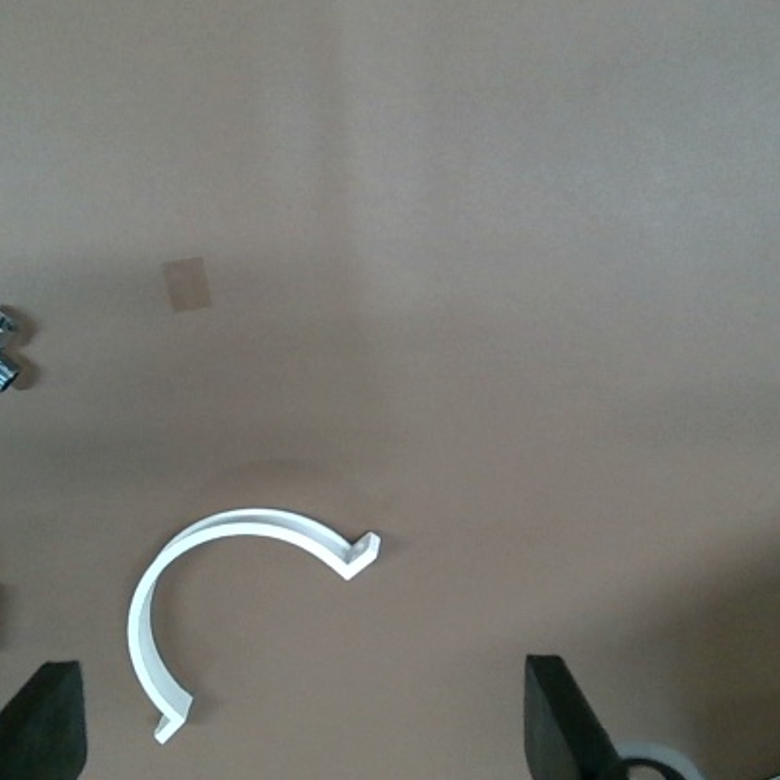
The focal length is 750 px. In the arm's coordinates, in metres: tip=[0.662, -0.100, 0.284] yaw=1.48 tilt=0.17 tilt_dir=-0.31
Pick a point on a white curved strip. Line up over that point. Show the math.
White curved strip: pixel (300, 531)
Where the gripper would land: (354, 375)
Error right in the image ≈ -0.035 m
Error up in the image ≈ -0.096 m
Image right, in the arm's axes = (cos(yaw), sin(yaw)) = (cos(1.48), sin(1.48)) = (0.091, 0.996)
Image up, in the arm's axes = (-sin(yaw), cos(yaw)) = (-0.996, 0.091)
Move = error right × image right + error up × image up = -0.035 × (0.091, 0.996) + (-0.096) × (-0.996, 0.091) = (0.092, -0.044) m
New position = tip + move = (0.662, -0.100) + (0.092, -0.044) = (0.754, -0.144) m
Distance to move = √(0.092² + (-0.044)²) = 0.102 m
Lined up before the move (within 0.02 m)? 0.102 ≥ 0.02, so no
